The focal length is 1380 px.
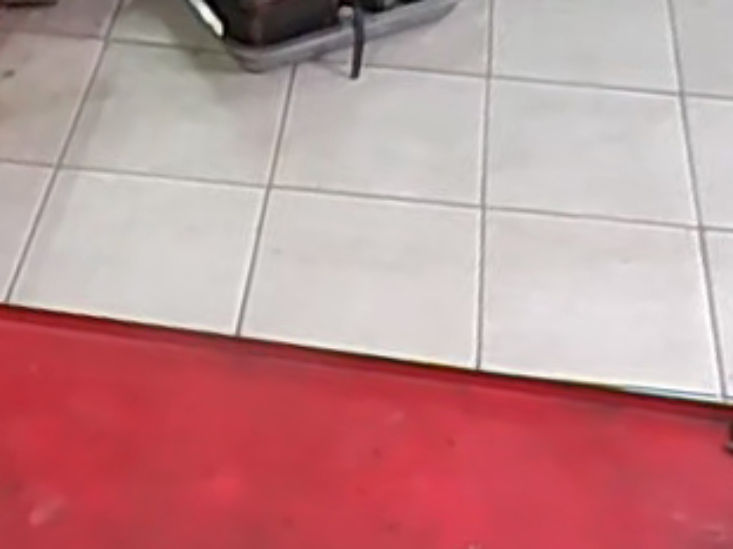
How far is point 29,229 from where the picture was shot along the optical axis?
1211 millimetres

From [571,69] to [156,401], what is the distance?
690 mm

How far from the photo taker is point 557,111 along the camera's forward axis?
1.352 meters

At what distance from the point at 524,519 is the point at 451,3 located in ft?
2.438

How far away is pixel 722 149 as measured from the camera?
4.311 feet

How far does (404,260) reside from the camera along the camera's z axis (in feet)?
3.981

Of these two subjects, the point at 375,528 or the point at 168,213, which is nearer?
the point at 375,528

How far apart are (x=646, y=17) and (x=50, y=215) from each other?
0.669 m

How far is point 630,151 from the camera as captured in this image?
1.318 m

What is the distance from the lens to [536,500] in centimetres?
82.8

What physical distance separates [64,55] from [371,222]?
378 millimetres

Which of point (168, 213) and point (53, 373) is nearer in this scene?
point (53, 373)

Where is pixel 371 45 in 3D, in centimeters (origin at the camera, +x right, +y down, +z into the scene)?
(0.5, -22.9, 137.3)

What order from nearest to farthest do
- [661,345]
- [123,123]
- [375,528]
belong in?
[375,528] < [661,345] < [123,123]

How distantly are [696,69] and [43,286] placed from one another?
2.252ft

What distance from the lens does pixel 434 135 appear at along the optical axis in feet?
4.349

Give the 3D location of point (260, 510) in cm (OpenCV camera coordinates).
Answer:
(-6.1, 13.6, 81.3)

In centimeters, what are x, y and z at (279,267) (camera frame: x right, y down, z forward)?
(-7.6, -0.6, 120.0)

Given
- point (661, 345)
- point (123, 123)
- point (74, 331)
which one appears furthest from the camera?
point (123, 123)

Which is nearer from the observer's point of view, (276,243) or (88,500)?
(88,500)

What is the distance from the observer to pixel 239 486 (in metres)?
0.824

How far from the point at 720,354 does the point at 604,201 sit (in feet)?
0.641

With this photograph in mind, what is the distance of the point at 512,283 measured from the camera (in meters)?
1.197
